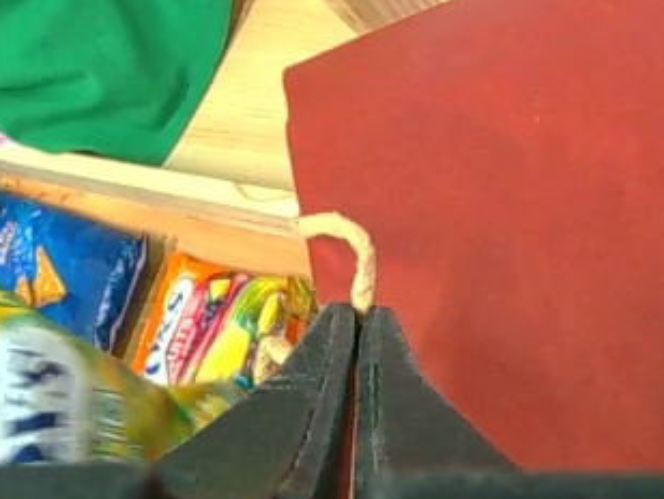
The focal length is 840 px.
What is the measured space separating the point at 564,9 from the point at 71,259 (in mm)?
476

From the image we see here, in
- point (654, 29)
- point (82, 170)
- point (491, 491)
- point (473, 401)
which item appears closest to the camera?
point (491, 491)

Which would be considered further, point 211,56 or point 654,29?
point 211,56

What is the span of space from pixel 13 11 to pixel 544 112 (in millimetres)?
499

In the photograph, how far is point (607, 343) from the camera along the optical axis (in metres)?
0.198

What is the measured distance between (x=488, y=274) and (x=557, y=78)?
69 mm

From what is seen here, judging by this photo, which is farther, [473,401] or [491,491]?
[473,401]

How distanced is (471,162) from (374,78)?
49 millimetres

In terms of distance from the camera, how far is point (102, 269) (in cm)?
61.3

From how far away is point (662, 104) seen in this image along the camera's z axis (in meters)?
0.228

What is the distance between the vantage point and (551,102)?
0.240 metres

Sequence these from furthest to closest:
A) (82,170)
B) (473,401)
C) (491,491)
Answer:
(82,170) > (473,401) > (491,491)

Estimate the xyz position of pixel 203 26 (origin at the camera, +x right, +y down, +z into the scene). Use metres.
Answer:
(-0.098, -0.171, 0.646)

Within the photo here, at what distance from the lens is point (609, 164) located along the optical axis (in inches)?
8.80

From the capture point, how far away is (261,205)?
0.504 m

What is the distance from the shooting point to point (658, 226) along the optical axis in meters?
0.210

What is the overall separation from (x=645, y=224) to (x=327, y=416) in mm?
145

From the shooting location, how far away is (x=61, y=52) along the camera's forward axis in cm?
61.9

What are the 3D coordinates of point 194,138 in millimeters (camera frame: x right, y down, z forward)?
(-103, -84, 639)

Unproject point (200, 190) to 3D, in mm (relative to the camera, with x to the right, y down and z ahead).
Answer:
(-83, -38, 541)

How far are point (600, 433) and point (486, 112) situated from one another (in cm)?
10.1

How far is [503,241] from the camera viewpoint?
0.720 ft

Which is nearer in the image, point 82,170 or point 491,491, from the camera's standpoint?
point 491,491
